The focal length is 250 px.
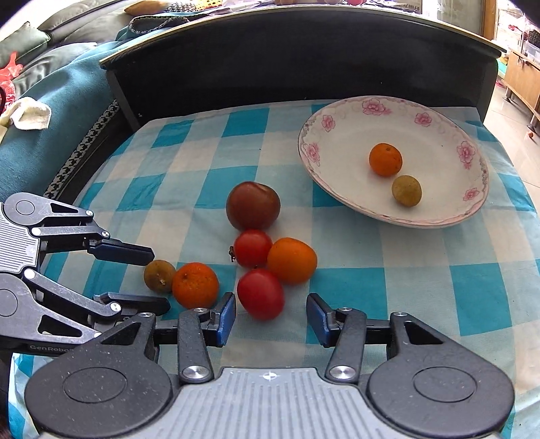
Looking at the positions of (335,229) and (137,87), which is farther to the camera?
(137,87)

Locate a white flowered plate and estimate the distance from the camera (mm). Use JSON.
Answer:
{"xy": [338, 135], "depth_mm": 236}

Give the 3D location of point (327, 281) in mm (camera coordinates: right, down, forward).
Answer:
(40, 30, 173)

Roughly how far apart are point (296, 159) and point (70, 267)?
0.281 metres

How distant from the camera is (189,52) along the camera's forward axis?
274mm

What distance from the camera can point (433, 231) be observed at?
0.174m

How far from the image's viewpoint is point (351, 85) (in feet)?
0.888

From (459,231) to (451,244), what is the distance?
18mm

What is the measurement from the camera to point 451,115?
0.239m

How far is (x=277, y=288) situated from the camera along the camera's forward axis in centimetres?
15.6

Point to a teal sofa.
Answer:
(55, 118)

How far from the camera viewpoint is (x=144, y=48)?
0.896 feet

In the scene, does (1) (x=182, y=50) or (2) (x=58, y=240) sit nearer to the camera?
(2) (x=58, y=240)

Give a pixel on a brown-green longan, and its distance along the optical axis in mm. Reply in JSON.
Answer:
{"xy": [406, 190], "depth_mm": 171}

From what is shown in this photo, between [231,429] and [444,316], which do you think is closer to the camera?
[231,429]

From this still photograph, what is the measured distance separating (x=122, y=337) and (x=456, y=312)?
0.640 ft

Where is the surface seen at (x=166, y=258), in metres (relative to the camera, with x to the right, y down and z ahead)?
(-0.092, 0.017, 0.207)

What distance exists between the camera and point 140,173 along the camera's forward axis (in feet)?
0.919

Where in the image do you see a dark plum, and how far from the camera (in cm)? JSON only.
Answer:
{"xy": [252, 205], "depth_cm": 18.1}

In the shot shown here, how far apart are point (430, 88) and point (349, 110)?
5.35 inches

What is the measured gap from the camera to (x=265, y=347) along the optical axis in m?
0.155
